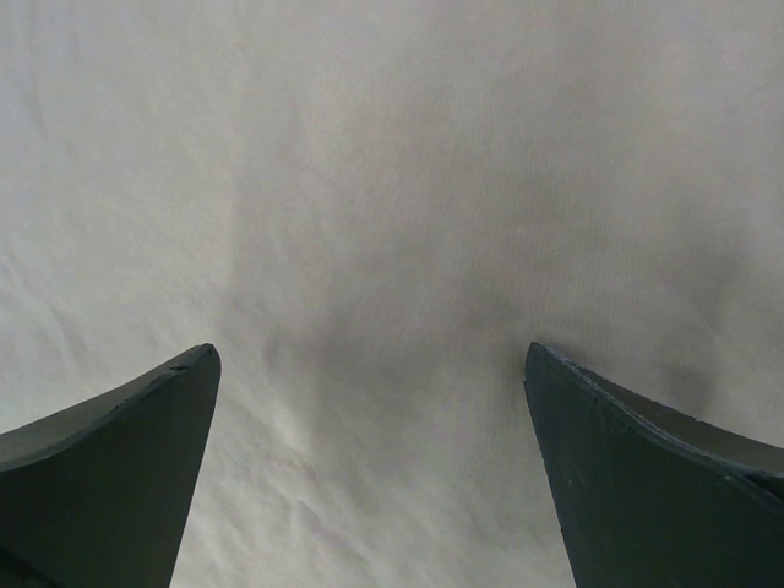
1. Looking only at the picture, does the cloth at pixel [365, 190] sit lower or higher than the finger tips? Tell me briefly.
In the picture, the cloth at pixel [365, 190] appears higher than the finger tips.
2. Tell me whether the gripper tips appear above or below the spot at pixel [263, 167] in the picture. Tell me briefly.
In the picture, the gripper tips are below the spot at pixel [263, 167].
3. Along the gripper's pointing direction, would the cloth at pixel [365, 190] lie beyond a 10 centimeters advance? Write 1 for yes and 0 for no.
0
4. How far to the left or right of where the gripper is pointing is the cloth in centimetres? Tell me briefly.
Estimate: 0.2 centimeters to the left.
